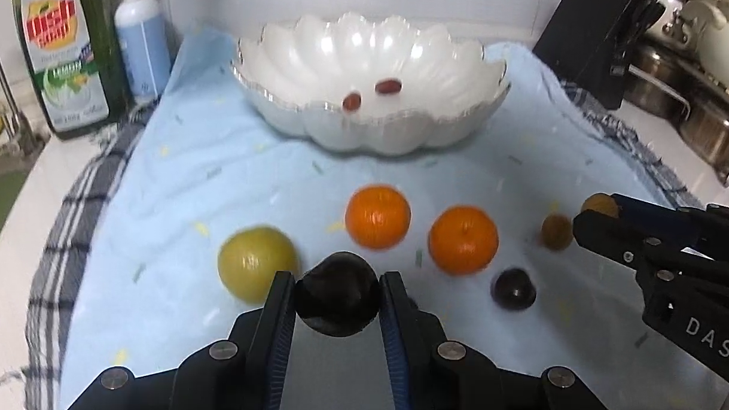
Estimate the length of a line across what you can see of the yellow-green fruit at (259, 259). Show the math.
True size ≈ 4.6 cm
Edge pixels: (224, 286), (287, 238)
Size in the image = √((287 - 224)² + (286 - 238)²) = 79 px
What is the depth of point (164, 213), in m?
0.267
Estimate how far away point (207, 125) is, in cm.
37.0
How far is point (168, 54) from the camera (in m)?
0.441
